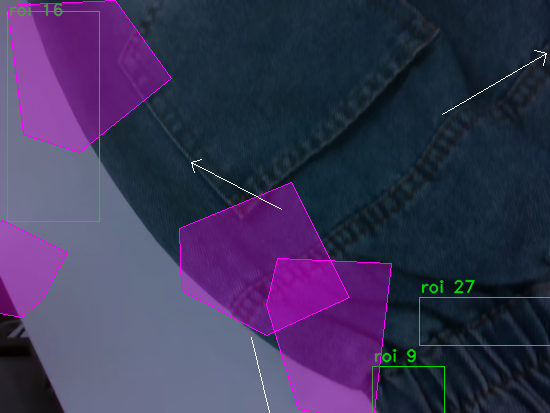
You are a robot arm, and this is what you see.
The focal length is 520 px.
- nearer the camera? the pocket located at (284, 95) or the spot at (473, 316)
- the spot at (473, 316)
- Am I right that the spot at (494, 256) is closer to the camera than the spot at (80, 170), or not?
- yes
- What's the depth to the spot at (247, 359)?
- 22.8 centimeters
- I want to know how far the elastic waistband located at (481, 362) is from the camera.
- 19.8 centimeters
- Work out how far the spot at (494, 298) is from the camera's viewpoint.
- 20.3 centimeters
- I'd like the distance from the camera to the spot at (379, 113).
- 23.0 centimeters
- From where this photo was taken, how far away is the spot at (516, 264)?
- 20.2 centimeters
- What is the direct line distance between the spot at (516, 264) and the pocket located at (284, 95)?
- 12.2 centimeters
